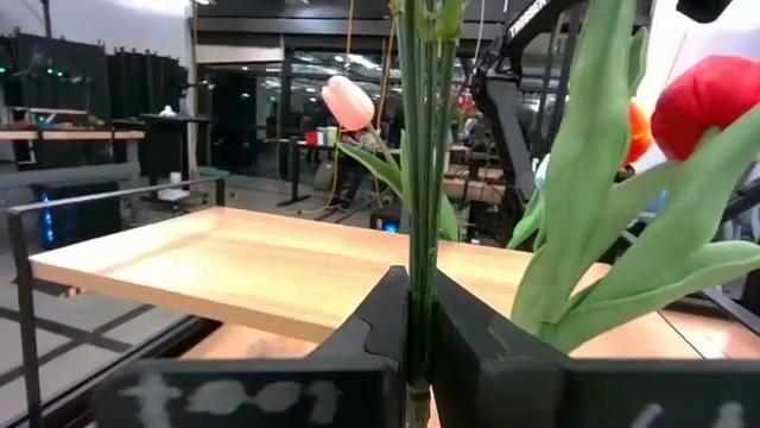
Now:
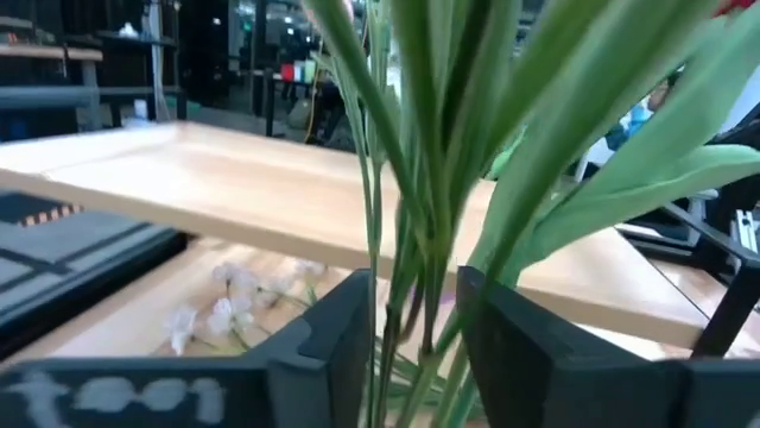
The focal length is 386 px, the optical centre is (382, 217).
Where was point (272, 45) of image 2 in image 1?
[296, 113]
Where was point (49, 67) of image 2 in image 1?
[98, 146]
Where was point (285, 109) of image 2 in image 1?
[310, 172]
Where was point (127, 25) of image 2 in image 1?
[167, 107]
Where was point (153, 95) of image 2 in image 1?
[187, 165]
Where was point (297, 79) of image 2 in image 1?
[320, 143]
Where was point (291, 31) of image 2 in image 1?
[313, 99]
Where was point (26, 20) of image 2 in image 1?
[82, 110]
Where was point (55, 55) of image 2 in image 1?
[103, 137]
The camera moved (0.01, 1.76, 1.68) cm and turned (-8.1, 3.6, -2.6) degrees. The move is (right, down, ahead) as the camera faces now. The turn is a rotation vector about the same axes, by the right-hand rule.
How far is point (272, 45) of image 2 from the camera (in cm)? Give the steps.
Match in image 1: (296, 113)
Lens distortion: small
With the camera's turn undone = (296, 113) rotated by (8.1, -3.6, 2.6) degrees = (271, 45)
Shift in x = 271 − 272 = -1 px, too small to triangulate
Depth by eye ≈ 456.3 cm
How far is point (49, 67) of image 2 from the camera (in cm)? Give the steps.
Match in image 1: (98, 146)
Lens distortion: small
With the camera's turn undone = (98, 146) rotated by (8.1, -3.6, 2.6) degrees = (51, 67)
Shift in x = 51 − 49 = 2 px, too small to triangulate
Depth by eye ≈ 282.7 cm
